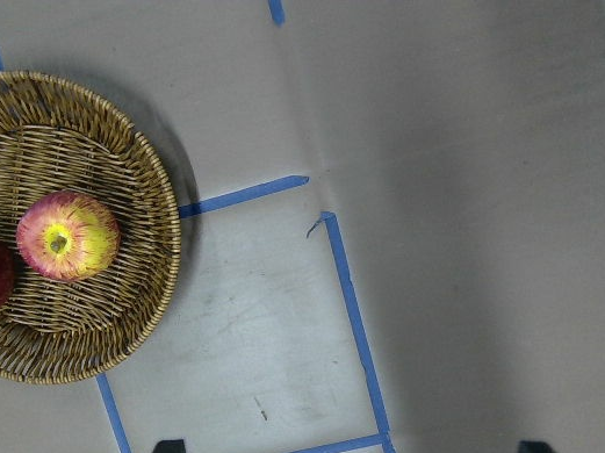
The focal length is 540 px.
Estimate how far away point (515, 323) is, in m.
0.422
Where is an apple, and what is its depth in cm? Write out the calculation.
Position in the image: (66, 232)
Edge pixels: (34, 203), (102, 270)
Span in pixels = √((102 − 34)² + (270 − 203)²) = 95 px
Physical span ≈ 6.6 cm
Distance from the camera = focal length × physical span / span in pixels = 540 × 6.6 / 95 = 37.5 cm
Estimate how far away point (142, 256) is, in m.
0.428
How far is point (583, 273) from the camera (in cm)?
41.0
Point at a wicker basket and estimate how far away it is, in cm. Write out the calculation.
Position in the image: (9, 138)
Edge pixels: (50, 77), (50, 382)
Span in pixels = 382 − 77 = 305 px
Physical span ≈ 23.0 cm
Distance from the camera = focal length × physical span / span in pixels = 540 × 23.0 / 305 = 40.7 cm
